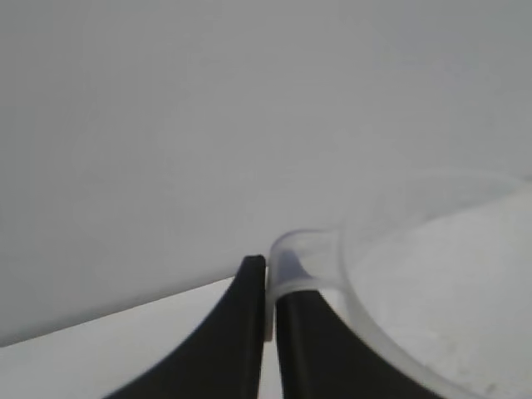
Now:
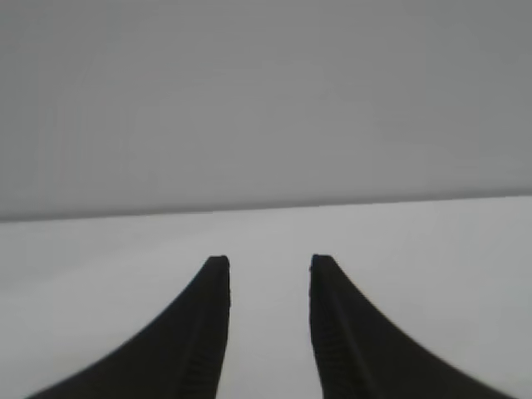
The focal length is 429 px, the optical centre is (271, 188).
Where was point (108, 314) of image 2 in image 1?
out of view
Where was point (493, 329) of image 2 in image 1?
out of view
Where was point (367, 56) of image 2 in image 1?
[120, 129]
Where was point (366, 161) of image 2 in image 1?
[168, 234]
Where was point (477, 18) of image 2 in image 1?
[242, 65]
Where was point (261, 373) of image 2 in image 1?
out of view
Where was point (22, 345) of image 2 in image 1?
out of view
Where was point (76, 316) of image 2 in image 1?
out of view
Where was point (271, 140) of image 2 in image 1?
[37, 241]
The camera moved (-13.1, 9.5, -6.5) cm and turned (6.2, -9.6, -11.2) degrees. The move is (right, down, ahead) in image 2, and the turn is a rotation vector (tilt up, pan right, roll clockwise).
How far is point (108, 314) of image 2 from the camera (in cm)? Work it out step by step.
In image 1: out of view, so can't triangulate
Depth by eye: about 30.1 cm
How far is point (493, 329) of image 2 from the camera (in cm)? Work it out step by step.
In image 1: out of view, so can't triangulate
Depth by eye: about 30.8 cm
